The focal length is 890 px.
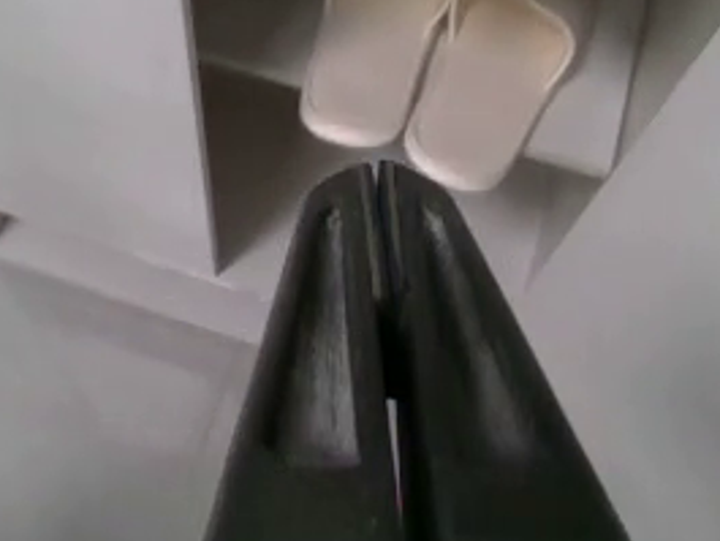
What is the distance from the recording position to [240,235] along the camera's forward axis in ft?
2.595

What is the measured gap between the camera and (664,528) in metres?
0.868

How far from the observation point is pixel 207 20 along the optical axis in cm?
59.4

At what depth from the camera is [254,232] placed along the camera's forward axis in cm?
79.2

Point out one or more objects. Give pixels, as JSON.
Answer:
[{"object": "white slippers", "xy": [438, 72]}]

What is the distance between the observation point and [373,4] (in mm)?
591
